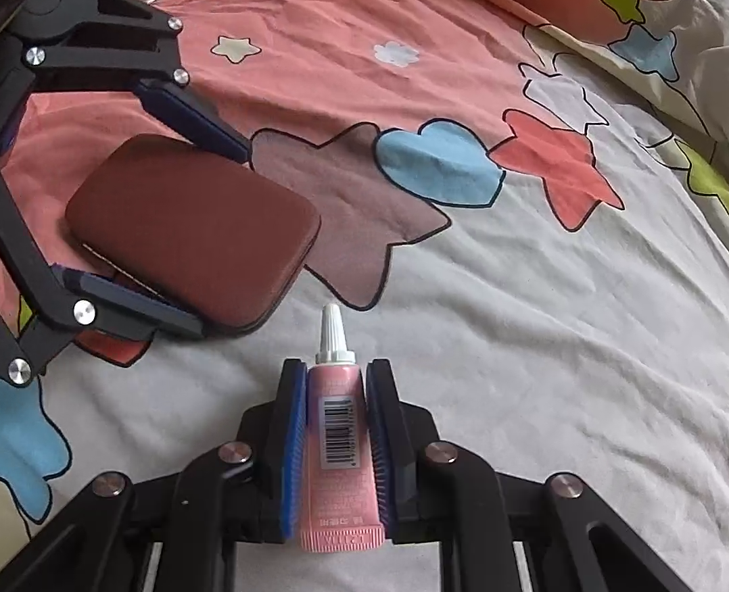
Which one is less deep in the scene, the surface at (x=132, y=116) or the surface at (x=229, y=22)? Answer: The surface at (x=132, y=116).
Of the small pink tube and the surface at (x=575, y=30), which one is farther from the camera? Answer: The surface at (x=575, y=30).
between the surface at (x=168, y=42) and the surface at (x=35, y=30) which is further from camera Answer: The surface at (x=168, y=42).
